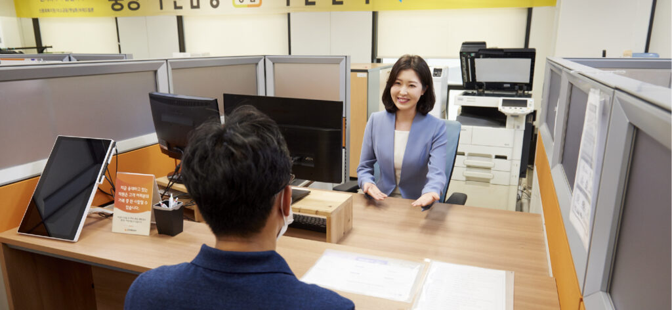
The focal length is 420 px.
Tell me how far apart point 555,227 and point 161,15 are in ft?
20.6

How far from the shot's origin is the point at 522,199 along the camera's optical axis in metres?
3.86

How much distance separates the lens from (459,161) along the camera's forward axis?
352 centimetres

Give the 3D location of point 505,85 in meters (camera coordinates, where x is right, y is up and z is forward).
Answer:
(1.46, 0.60, 3.62)

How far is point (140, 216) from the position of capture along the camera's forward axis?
146cm

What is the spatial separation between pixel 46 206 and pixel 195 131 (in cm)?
110

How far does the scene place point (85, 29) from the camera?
23.1 feet

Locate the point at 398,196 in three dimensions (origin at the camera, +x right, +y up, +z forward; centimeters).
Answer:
(33, -22, 222)

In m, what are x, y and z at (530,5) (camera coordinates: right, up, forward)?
(2.06, 1.58, 4.46)

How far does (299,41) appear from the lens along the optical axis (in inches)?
234

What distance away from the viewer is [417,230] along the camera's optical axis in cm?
157

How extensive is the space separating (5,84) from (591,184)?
69.5 inches

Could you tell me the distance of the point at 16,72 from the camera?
4.82ft

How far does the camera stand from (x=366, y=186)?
1.92 meters

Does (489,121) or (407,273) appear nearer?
(407,273)

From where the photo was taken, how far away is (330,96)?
2.61 m

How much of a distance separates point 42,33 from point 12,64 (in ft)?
23.9

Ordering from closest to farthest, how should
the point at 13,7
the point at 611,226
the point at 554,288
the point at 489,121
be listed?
the point at 611,226 < the point at 554,288 < the point at 489,121 < the point at 13,7

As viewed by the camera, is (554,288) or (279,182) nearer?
(279,182)

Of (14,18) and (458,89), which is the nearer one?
(458,89)

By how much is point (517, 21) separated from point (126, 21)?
570 centimetres

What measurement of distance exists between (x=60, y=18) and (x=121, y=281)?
7078 millimetres

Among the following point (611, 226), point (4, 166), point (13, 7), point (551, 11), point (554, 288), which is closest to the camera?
point (611, 226)
